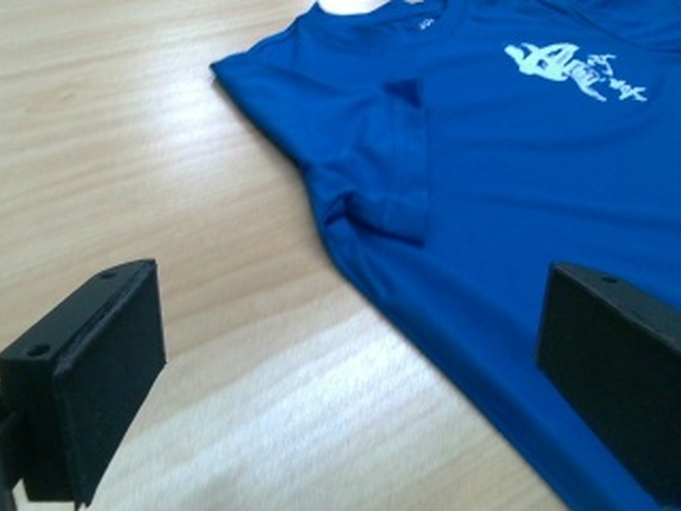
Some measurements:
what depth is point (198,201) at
211 mm
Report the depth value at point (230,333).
170 mm
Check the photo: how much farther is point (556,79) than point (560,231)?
91 mm
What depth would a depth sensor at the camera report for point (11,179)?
207 mm
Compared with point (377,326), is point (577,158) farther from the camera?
yes
